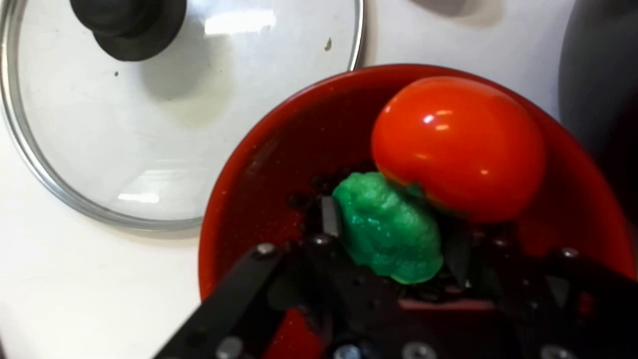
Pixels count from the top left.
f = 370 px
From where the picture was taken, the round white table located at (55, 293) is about 24.4 cm away.
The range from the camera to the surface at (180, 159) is 22.4 cm.
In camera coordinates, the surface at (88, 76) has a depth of 24.1 cm.
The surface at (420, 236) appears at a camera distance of 14.2 cm.
